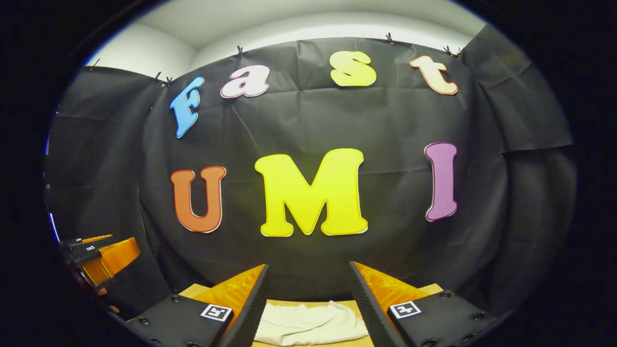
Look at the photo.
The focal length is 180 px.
In this image, the depth of the spot at (378, 145) is roughly 55.4 cm.
The actual distance between the spot at (449, 212) and the spot at (293, 90) is close to 78.5 cm.
The 3D distance between the spot at (289, 59) and the spot at (320, 218) comes to 77.0 cm.
The distance from the camera to the spot at (386, 271) is 50.0 cm.
A straight line from the spot at (378, 145) to the spot at (162, 245) would be 111.0 cm long.
Relative to the camera, the spot at (162, 245) sits at a depth of 61.9 cm.
The range from the camera to the spot at (449, 212) is 48.9 cm.
The distance between the lens and the spot at (320, 218) is 54.3 cm.
